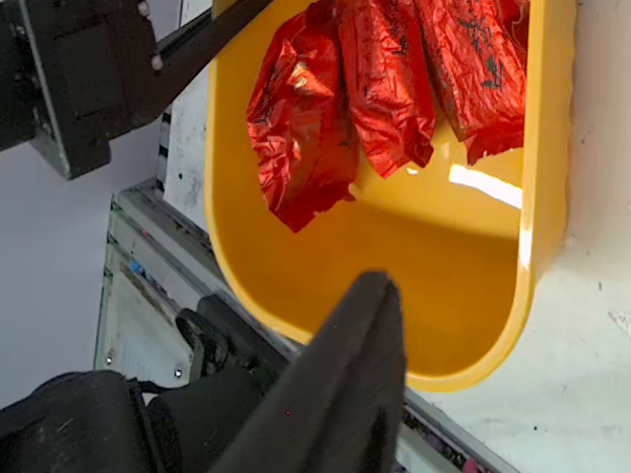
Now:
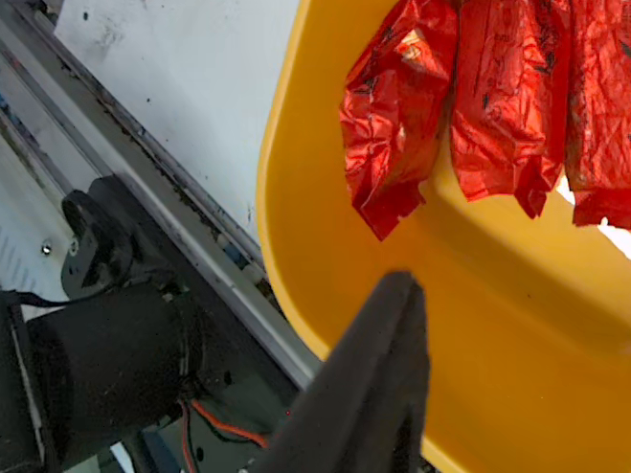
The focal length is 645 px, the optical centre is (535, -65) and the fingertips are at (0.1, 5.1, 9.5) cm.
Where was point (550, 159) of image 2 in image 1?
[422, 117]
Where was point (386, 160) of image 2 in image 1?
[288, 168]
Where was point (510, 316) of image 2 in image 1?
[442, 265]
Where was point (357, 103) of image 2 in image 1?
[258, 131]
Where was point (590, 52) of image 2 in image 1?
[439, 32]
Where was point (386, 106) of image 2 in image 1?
[282, 127]
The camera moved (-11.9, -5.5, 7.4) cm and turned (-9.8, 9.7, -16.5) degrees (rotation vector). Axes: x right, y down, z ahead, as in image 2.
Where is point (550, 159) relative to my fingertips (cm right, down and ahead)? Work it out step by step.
Match in image 1: (422, 117)
Lens distortion: small
Corrected for the turn = (422, 117) rotated by (9.8, -9.7, 16.5) degrees = (278, -46)
Disparity in x = 278 - 550 = -272 px
Pixels from centre = 278 - 535 = -257 px
Depth = (focal length × move right - pixels from centre × move ahead) / disparity = (645 × (-11.9) - (-257) × 7.4) / (-272) = (-7675.5 - (-1901.8)) / (-272) = -5773.7 / (-272) = 21.2 cm
Right of the camera ≈ 0.5 cm
Down from the camera ≈ 6.9 cm
From the fingertips = (right, down, depth) - fingertips = (0.5, 6.9, 21.2) - (0.1, 5.1, 9.5) = (0.4, 1.8, 11.7) cm
Would closing now pinch that exact spot? no
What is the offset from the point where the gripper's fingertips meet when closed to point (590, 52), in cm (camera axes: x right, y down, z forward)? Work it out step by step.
Match in image 1: (439, 32)
Lens distortion: small
Corrected for the turn = (439, 32) rotated by (9.8, -9.7, 16.5) degrees = (317, -124)
Disparity in x = 317 - 590 = -273 px
Pixels from centre = 317 - 535 = -218 px
Depth = (focal length × move right - pixels from centre × move ahead) / disparity = (645 × (-11.9) - (-218) × 7.4) / (-273) = (-7675.5 - (-1613.2)) / (-273) = -6062.3 / (-273) = 22.2 cm
Right of the camera ≈ 1.9 cm
Down from the camera ≈ 3.8 cm
From the fingertips = (right, down, depth) - fingertips = (1.9, 3.8, 22.2) - (0.1, 5.1, 9.5) = (1.8, -1.3, 12.7) cm
Would closing now pinch that exact spot? no
